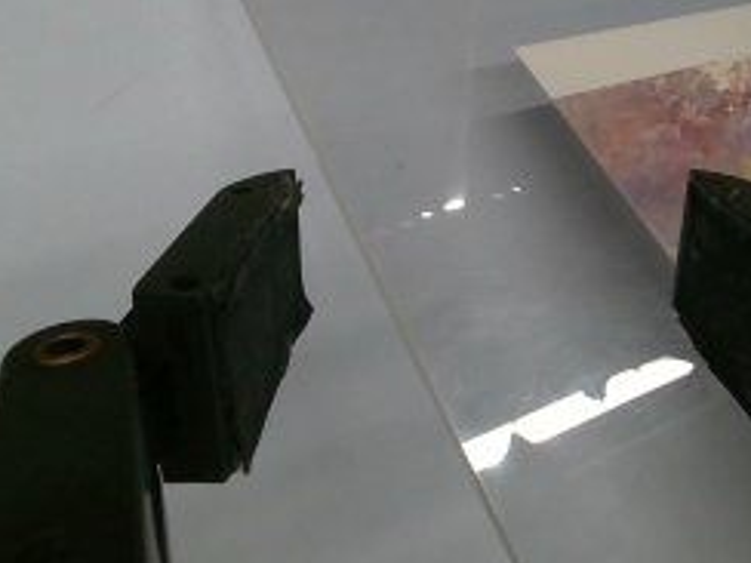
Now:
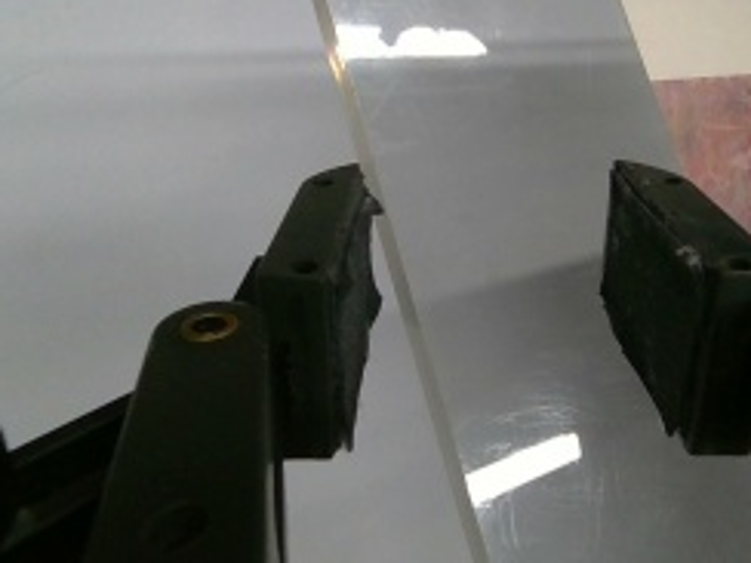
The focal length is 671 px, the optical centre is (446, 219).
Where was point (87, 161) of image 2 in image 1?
[195, 154]
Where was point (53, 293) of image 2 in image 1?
hidden
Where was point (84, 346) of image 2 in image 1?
hidden
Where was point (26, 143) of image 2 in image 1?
[139, 143]
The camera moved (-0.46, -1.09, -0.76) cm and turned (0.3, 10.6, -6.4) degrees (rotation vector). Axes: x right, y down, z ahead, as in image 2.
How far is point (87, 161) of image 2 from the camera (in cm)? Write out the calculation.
Match in image 1: (195, 154)
Lens distortion: small
With the camera's turn undone = (195, 154) rotated by (-0.3, -10.6, 6.4) degrees = (51, 114)
Parallax in y = 114 - 161 = -47 px
Pixels from centre = 114 - 219 = -105 px
Depth = (focal length × move down - pixels from centre × move ahead) / parallax = (671 × (-1.09) - (-105) × (-0.76)) / (-47) = (-731.39 - 79.8) / (-47) = -811.19 / (-47) = 17.3 cm
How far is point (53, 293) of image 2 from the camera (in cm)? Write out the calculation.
Match in image 1: hidden, so can't triangulate
Depth ≈ 15.7 cm
